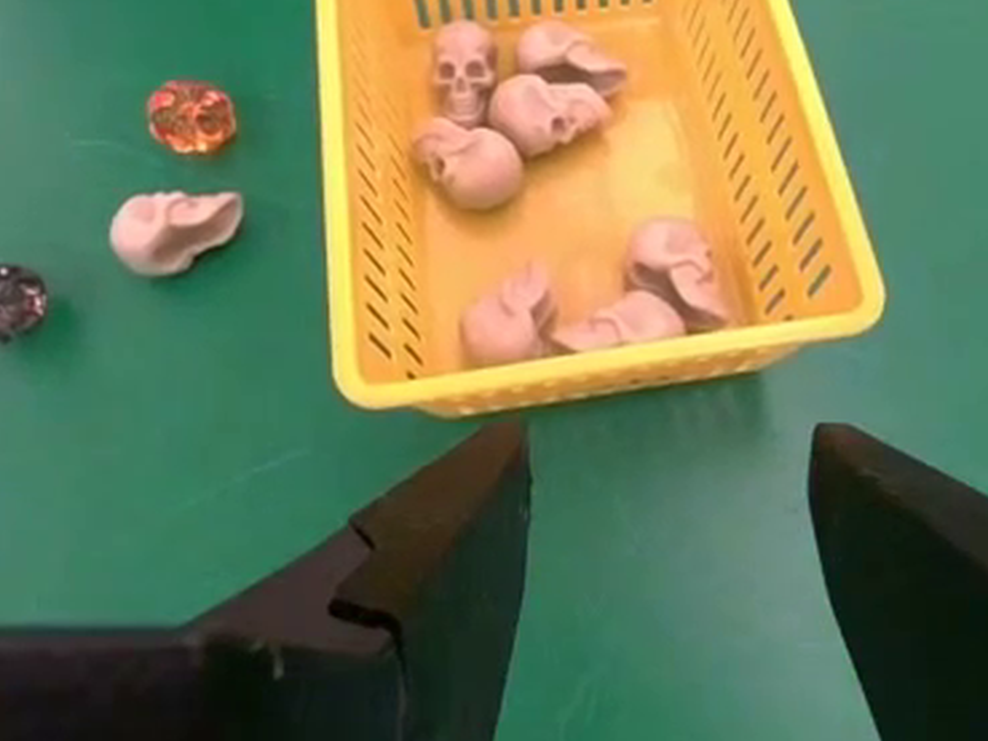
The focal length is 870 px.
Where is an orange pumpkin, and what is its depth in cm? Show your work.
Position in the image: (188, 113)
Opposite edges: (148, 117), (236, 117)
Apparent span = 236 - 148 = 88 px
Actual span: about 2.4 cm
Depth = focal length * actual span / apparent span = 870 * 2.4 / 88 = 23.7 cm
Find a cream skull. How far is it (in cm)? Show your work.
Position in the image: (172, 228)
Opposite edges: (176, 193), (176, 274)
Apparent span = 274 - 193 = 81 px
Actual span: about 2.2 cm
Depth = focal length * actual span / apparent span = 870 * 2.2 / 81 = 23.6 cm
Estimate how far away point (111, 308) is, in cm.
24.6
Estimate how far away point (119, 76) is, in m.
0.278
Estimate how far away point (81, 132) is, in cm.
26.9
